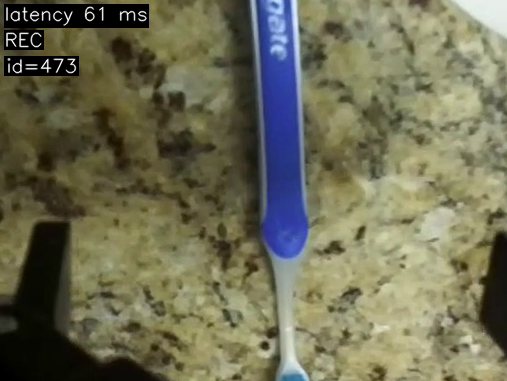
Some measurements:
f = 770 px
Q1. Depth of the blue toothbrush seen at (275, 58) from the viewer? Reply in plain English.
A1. In this image, the depth of the blue toothbrush seen at (275, 58) is roughly 17.9 cm.

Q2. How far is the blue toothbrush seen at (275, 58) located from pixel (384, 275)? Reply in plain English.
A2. The actual distance between the blue toothbrush seen at (275, 58) and pixel (384, 275) is close to 8.1 cm.

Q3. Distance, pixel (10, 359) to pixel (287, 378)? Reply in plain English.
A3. Measured in 3D, the distance from pixel (10, 359) to pixel (287, 378) is 14.4 cm.

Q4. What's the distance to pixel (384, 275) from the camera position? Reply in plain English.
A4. Seen from the camera, pixel (384, 275) lies at a depth of 22.9 cm.

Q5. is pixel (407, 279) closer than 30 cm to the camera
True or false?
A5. True

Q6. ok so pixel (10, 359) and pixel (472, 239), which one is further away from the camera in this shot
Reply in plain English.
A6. For pixel (10, 359) versus pixel (472, 239), the deeper object is pixel (472, 239).

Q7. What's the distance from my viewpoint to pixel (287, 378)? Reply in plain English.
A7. The estimated depth of pixel (287, 378) from the camera is 23.7 cm.

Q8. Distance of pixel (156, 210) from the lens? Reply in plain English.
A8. The z-distance from the camera to pixel (156, 210) is 20.7 cm.

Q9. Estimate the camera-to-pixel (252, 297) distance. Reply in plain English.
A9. In camera coordinates, pixel (252, 297) has a depth of 22.6 cm.

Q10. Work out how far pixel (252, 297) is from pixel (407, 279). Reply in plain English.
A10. Pixel (407, 279) lies at a distance from pixel (252, 297) of about 4.5 cm.

